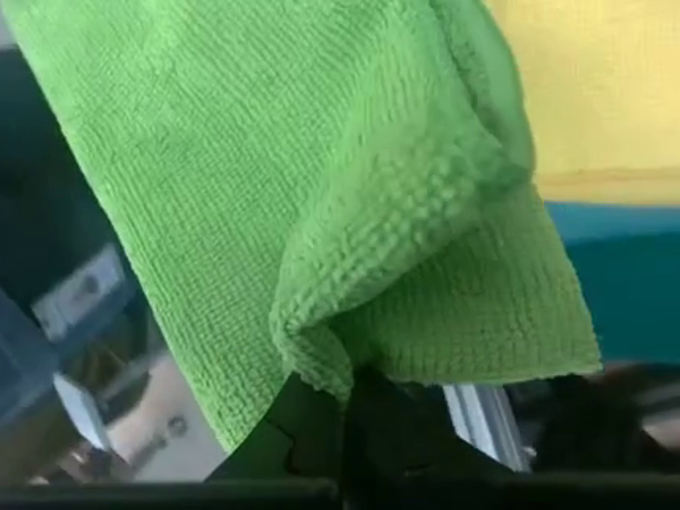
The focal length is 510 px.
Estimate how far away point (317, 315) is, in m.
0.094
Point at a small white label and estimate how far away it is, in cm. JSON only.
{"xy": [65, 304], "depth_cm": 65.8}
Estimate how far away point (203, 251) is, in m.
0.123
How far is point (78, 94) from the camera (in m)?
0.141
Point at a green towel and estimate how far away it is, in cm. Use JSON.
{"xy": [298, 135], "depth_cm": 11.9}
